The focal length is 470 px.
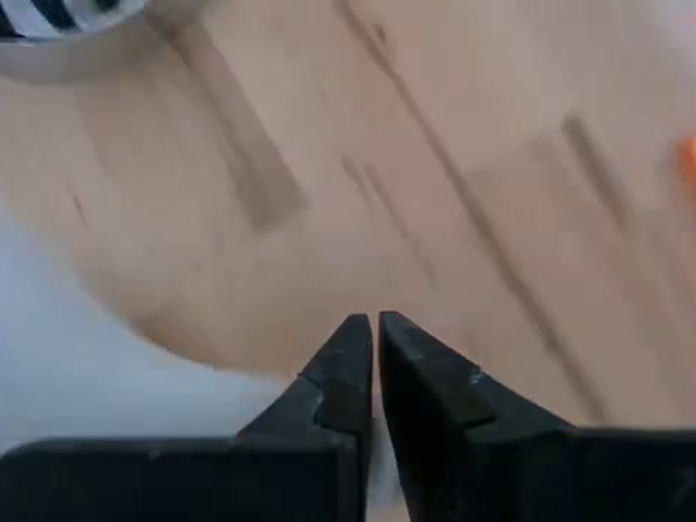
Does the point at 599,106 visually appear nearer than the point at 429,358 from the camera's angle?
No

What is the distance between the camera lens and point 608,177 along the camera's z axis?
150 mm

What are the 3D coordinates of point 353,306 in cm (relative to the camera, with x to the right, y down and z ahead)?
(0.1, 1.3, 13.7)

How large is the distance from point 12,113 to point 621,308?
0.190m

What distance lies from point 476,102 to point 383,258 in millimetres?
58

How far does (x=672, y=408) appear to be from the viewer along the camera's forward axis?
141 millimetres

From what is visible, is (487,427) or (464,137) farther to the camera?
(464,137)

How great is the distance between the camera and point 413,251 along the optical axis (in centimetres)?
14.1

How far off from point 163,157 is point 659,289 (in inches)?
6.06

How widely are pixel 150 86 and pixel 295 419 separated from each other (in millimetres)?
120

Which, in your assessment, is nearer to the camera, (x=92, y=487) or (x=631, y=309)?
(x=92, y=487)

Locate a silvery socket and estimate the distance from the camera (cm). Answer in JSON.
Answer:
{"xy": [25, 22], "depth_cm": 13.7}

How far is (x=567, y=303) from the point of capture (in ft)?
0.470

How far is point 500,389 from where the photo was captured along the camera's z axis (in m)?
0.073

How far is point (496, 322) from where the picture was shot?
0.140 meters

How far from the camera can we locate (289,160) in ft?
0.465

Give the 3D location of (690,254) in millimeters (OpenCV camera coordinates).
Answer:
(105, -2, 149)

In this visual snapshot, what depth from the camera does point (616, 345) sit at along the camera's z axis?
0.467 feet
